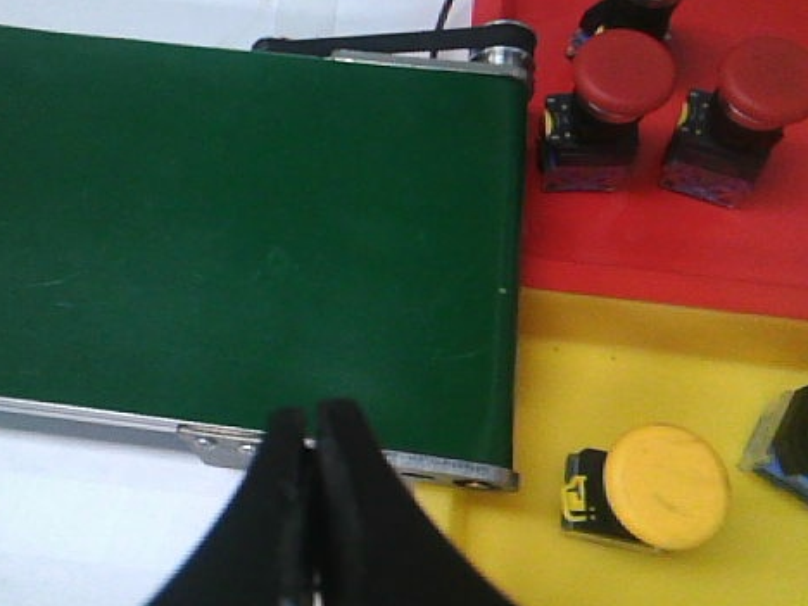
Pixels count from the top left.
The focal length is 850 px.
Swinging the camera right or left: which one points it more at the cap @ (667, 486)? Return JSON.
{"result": "right"}
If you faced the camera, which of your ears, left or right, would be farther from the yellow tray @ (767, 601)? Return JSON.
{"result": "right"}
